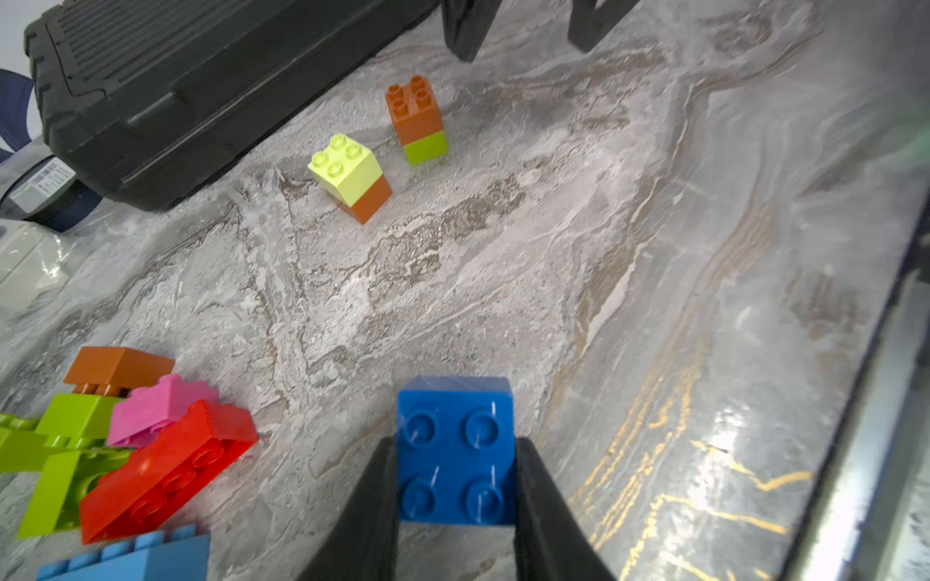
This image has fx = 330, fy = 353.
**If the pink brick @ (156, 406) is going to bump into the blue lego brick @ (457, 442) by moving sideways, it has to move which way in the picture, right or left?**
Right.

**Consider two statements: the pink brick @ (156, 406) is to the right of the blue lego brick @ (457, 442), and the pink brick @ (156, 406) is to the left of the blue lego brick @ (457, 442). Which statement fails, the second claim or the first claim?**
The first claim.

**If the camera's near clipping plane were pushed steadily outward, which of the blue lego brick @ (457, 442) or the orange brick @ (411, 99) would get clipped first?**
The blue lego brick.

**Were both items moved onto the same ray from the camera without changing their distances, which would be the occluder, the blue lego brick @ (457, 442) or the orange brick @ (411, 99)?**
The blue lego brick.

